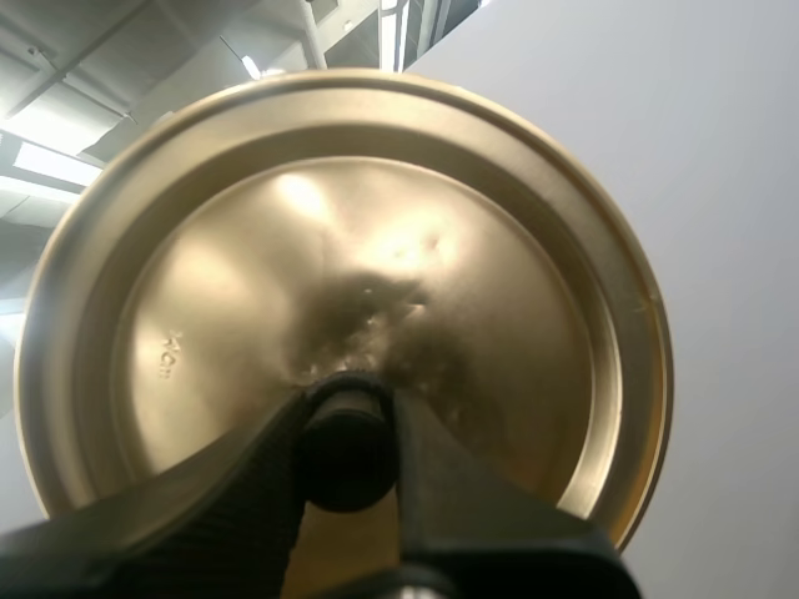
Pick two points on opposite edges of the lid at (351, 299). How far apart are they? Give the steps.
True span: about 19.3 cm
Edge pixels: (35, 282), (663, 317)
Apparent span = sqrt((663 - 35)^2 + (317 - 282)^2) = 629 px
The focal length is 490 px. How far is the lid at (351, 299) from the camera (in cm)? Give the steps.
Depth = focal length * true span / apparent span = 490 * 19.3 / 629 = 15.0 cm
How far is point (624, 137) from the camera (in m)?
0.389
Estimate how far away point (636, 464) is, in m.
0.157
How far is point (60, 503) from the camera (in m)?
0.145
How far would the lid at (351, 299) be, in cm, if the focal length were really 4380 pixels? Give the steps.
Depth = focal length * true span / apparent span = 4380 * 19.3 / 629 = 134.4 cm
